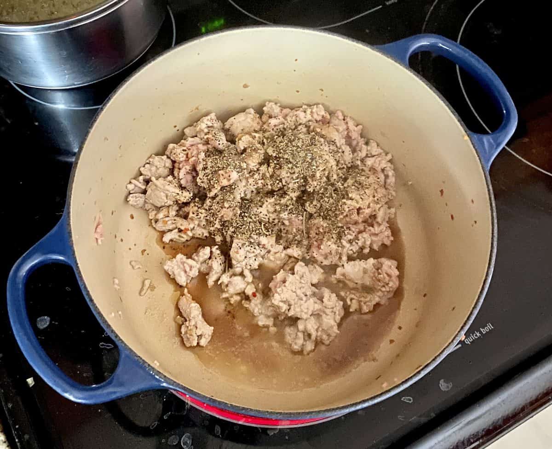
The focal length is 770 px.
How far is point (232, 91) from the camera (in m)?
0.622
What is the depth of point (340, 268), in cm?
59.0
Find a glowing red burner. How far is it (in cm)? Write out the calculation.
Position in the image: (245, 417)
Endpoints: (174, 393), (336, 416)
Apparent size = √((336 - 174)² + (416 - 393)²) = 164 px
Real size ≈ 11.1 cm
Distance from the camera = focal length · real size / apparent size = 770 · 11.1 / 164 = 52.1 cm
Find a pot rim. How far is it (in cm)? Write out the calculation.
Position in the image: (271, 412)
Endpoints: (75, 164), (466, 330)
Apparent size = √((466 - 75)² + (330 - 164)²) = 425 px
Real size ≈ 25.6 cm
Distance from the camera = focal length · real size / apparent size = 770 · 25.6 / 425 = 46.4 cm
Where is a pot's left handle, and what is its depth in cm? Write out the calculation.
Position in the image: (32, 346)
Endpoints: (20, 258), (108, 399)
Apparent size = √((108 - 20)² + (399 - 258)²) = 166 px
Real size ≈ 10.1 cm
Distance from the camera = focal length · real size / apparent size = 770 · 10.1 / 166 = 46.8 cm
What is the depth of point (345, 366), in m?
0.563
